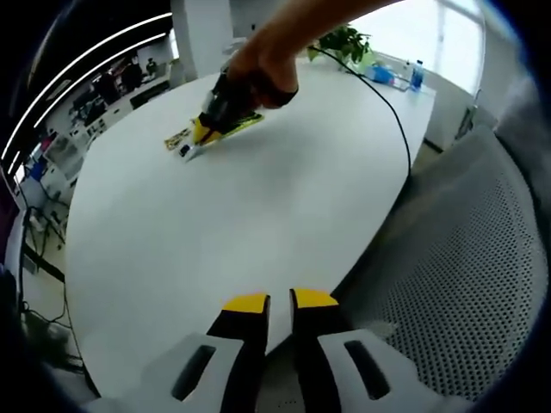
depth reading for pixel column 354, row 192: 0.218 meters
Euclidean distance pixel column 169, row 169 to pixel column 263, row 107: 0.259 meters
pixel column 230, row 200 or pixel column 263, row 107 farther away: Pixel column 263, row 107
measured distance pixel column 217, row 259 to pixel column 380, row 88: 0.837 meters
